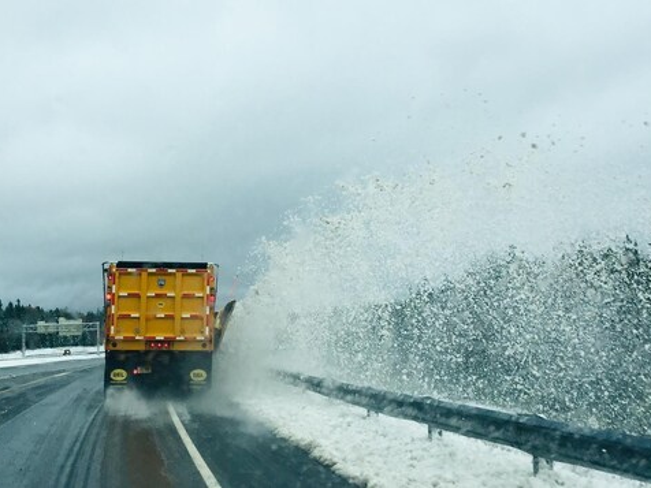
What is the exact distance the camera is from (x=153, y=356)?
16.7 metres

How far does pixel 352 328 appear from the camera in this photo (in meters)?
29.8

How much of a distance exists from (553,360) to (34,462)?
28675mm

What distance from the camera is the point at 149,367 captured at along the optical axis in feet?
54.6

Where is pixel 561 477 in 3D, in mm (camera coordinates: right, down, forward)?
(2362, 2346, 7161)

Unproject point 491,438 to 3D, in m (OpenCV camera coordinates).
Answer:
(1.82, 2.13, 7.81)

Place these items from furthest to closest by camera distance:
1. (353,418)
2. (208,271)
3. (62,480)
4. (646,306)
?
(646,306), (208,271), (353,418), (62,480)

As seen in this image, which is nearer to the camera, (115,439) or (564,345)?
(115,439)

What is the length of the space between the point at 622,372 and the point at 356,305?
44.9 ft

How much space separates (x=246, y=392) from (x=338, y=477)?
40.1ft

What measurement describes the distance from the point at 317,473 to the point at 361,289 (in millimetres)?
21744

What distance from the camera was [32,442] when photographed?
9.93m

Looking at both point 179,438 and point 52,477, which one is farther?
point 179,438

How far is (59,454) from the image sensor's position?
888 centimetres

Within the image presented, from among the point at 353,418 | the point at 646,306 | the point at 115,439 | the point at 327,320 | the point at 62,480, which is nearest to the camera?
the point at 62,480

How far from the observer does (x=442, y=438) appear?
32.9 feet

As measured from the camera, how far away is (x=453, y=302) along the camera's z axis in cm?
4023

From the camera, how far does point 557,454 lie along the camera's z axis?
666 centimetres

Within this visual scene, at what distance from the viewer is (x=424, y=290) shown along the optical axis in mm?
38649

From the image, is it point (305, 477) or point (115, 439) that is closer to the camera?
point (305, 477)

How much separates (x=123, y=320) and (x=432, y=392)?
19466mm

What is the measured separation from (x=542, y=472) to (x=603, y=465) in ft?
4.79

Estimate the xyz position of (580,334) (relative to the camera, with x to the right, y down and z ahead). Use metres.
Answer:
(12.21, 4.33, 34.29)
